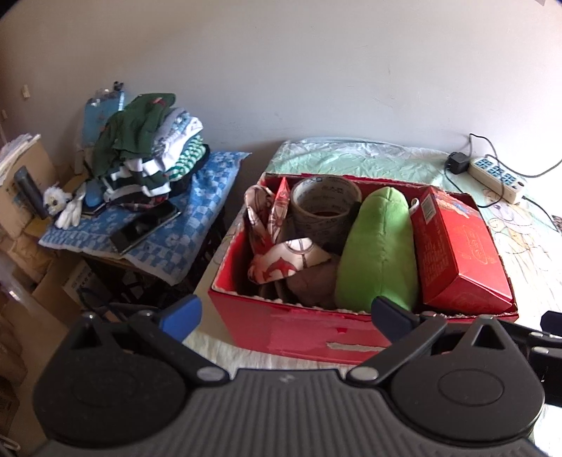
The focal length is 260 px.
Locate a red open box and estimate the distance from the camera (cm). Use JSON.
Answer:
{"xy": [302, 334], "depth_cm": 22.6}

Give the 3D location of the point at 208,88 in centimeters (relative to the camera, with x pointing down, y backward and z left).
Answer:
(-41.4, -64.0, 23.2)

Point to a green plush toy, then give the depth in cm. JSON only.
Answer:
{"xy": [378, 246], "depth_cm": 21.1}

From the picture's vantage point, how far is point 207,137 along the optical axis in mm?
756

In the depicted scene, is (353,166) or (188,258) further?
(353,166)

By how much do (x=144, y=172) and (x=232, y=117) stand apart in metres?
0.33

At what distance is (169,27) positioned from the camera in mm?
511

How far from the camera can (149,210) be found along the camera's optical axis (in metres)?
0.53

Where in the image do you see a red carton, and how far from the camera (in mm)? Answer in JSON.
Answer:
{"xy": [457, 253], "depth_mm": 174}

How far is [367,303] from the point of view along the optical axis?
19.5 cm

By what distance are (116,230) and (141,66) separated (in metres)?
0.54

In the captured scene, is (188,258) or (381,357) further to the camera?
(188,258)

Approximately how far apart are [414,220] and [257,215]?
6.63 inches

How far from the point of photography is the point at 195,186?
0.57 metres

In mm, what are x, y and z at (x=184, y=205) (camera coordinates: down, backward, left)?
(-60, -528, 225)

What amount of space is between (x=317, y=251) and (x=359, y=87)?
51.6 centimetres

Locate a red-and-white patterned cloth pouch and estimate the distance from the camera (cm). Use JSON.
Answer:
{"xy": [281, 260], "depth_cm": 23.1}

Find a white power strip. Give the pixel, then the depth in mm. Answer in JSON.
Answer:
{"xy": [499, 176], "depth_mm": 485}

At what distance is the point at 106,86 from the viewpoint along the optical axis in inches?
25.92

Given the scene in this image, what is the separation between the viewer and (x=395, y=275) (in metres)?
0.20

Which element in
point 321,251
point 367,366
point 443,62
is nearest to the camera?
point 367,366

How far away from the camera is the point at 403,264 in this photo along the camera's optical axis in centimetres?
20.1
